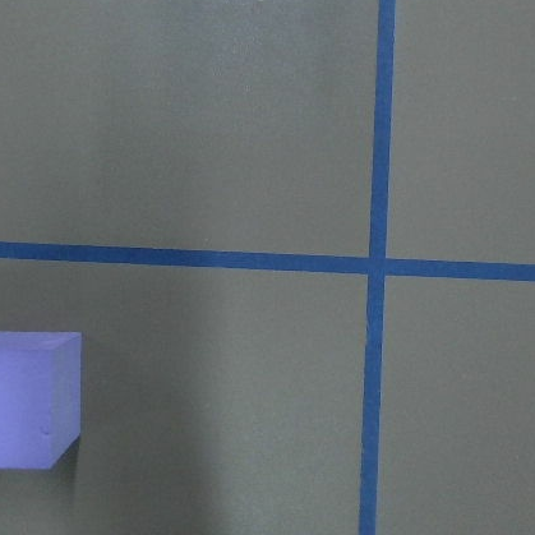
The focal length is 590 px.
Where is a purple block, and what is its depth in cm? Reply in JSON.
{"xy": [7, 397], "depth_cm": 29.5}
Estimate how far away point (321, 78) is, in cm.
35.8
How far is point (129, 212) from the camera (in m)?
0.358
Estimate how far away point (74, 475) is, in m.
0.353
